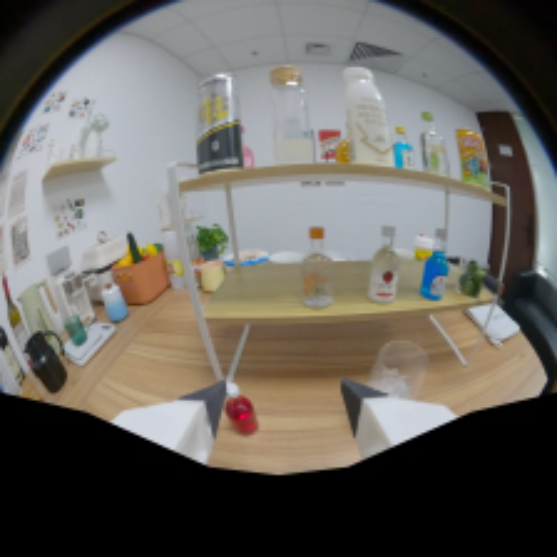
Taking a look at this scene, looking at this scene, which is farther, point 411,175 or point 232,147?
point 232,147

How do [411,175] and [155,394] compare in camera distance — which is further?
[155,394]

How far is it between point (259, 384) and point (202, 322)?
16.3cm

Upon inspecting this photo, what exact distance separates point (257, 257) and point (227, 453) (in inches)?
21.35

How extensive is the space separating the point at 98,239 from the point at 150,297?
1.178ft

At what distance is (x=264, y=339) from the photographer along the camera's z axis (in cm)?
46.5

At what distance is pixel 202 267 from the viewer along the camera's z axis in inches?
27.73

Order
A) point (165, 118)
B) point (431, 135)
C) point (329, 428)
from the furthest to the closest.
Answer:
point (165, 118) → point (329, 428) → point (431, 135)

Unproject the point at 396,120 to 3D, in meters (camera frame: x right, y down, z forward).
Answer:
(1.185, -1.605, 1.462)

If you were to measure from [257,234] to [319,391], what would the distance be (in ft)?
6.212

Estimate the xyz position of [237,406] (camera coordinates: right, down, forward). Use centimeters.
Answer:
(-5.0, 15.5, 23.1)

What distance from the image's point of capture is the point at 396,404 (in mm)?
77

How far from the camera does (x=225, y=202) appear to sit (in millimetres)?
1981

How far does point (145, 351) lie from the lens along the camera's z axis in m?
0.427

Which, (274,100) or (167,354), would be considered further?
(167,354)

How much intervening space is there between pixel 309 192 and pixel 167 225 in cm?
126.3

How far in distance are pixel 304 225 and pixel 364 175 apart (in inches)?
73.58

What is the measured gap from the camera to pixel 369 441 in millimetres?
70

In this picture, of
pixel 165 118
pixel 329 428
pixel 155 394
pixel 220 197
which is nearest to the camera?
pixel 329 428

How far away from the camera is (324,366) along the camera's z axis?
375 millimetres

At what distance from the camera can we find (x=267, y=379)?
0.358 metres

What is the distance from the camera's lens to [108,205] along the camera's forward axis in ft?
2.554

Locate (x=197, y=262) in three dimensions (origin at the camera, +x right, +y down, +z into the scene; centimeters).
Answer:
(-27.8, -6.1, 71.0)
